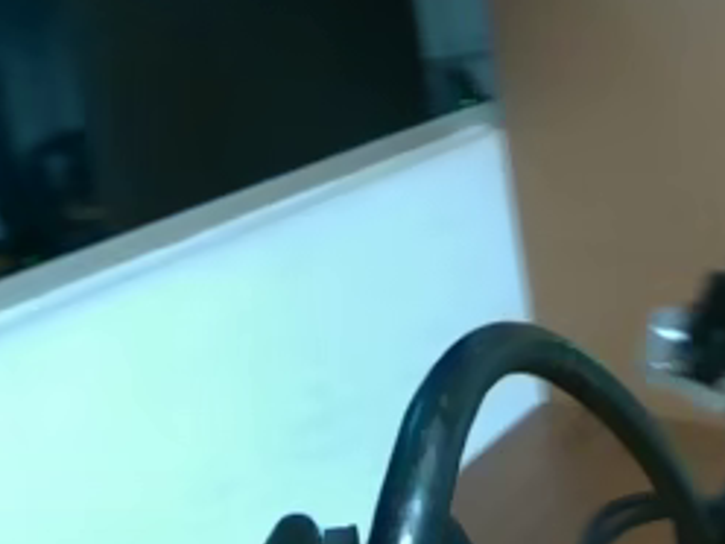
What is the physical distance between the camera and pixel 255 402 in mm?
877

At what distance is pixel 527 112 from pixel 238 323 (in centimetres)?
47.5

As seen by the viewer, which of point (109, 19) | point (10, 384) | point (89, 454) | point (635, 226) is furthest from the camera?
point (635, 226)

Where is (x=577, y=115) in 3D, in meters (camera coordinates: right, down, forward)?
(0.249, -0.181, 1.089)

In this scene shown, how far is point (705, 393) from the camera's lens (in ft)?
1.17

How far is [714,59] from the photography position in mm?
970

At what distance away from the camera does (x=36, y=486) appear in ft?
2.35

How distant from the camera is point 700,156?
101.2 centimetres

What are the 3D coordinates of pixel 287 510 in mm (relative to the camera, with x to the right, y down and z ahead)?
(-70, 225, 913)

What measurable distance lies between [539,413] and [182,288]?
1.900 feet

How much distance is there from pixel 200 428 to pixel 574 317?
0.54 metres

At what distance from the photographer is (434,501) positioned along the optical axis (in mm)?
82

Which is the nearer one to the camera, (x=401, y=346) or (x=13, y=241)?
(x=13, y=241)

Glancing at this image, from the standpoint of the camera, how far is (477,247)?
3.725ft

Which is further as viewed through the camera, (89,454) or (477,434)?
(477,434)

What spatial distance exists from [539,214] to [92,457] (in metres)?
0.63

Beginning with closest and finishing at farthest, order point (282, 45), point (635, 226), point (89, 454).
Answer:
point (89, 454) → point (282, 45) → point (635, 226)

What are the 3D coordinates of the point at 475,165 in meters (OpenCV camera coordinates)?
(0.134, -0.128, 1.127)

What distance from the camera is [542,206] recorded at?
1156mm

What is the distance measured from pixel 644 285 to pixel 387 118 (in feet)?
1.17

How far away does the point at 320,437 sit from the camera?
37.05 inches

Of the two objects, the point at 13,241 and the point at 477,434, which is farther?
the point at 477,434

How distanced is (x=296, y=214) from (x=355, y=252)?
0.09 meters
